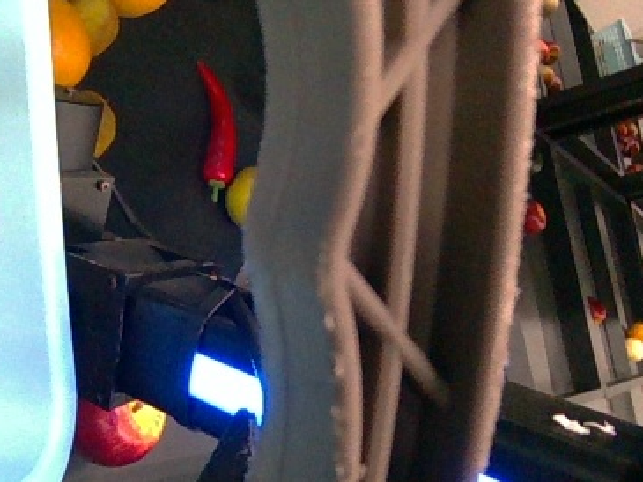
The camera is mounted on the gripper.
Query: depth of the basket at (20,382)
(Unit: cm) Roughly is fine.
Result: Roughly 22 centimeters.
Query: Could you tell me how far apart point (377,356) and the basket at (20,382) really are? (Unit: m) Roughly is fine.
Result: Roughly 0.19 meters.
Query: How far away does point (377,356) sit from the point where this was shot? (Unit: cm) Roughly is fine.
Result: Roughly 7 centimeters.
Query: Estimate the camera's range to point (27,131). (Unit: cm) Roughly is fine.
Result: Roughly 20 centimeters.
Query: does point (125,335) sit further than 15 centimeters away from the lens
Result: Yes.
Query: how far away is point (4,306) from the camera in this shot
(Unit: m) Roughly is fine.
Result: Roughly 0.22 meters.
